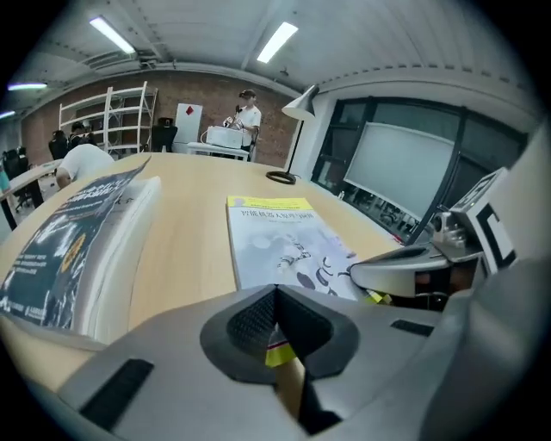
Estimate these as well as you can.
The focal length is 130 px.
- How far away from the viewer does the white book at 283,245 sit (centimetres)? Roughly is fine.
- Somewhere near 18 centimetres.
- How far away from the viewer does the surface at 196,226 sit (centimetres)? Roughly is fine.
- Somewhere near 18 centimetres.
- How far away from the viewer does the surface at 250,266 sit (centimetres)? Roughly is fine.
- Somewhere near 14 centimetres.
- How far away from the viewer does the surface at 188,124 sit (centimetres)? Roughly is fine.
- Somewhere near 200 centimetres.
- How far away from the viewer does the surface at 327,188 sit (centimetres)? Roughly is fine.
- Somewhere near 286 centimetres.
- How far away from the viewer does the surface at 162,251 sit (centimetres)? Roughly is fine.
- Somewhere near 12 centimetres.
